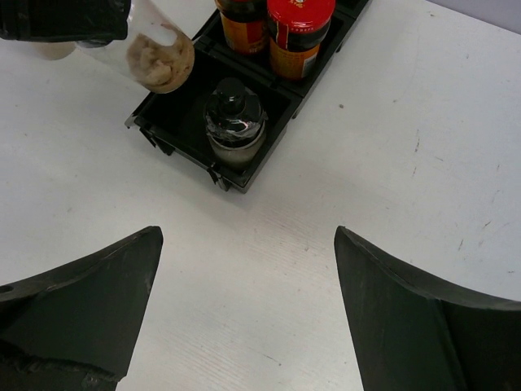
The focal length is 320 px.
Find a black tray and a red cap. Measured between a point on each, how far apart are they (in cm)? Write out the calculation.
Black tray: at (168, 118), depth ≈ 42.5 cm
Red cap: at (304, 16), depth ≈ 30.1 cm
Offset in the image plane ≈ 17.7 cm
Depth offset = 42.5 - 30.1 = 12.4 cm
Straight-line distance = sqrt(offset in the image plane^2 + depth offset^2) = sqrt(17.7^2 + 12.4^2) = 21.6 cm
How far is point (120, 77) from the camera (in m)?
0.443
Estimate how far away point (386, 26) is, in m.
0.461
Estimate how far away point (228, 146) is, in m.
0.318
